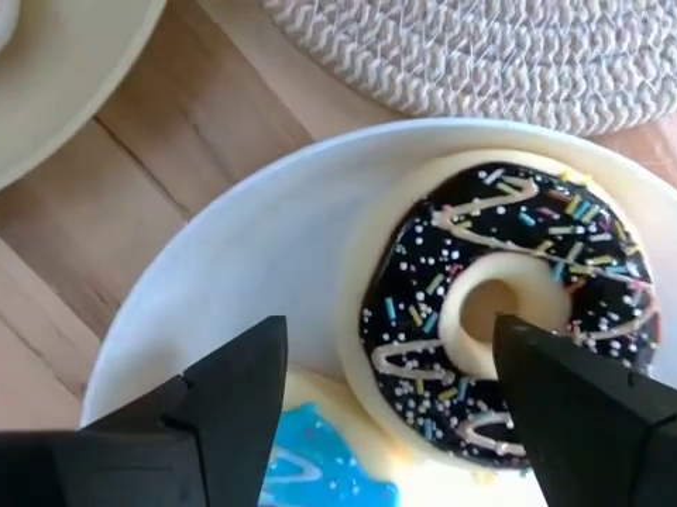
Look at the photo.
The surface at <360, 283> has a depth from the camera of 10.8 cm.
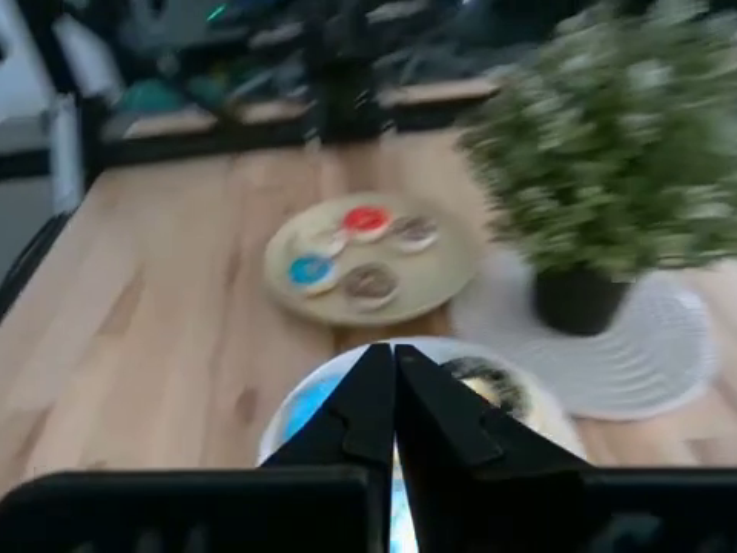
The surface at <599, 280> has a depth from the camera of 33.8 cm.
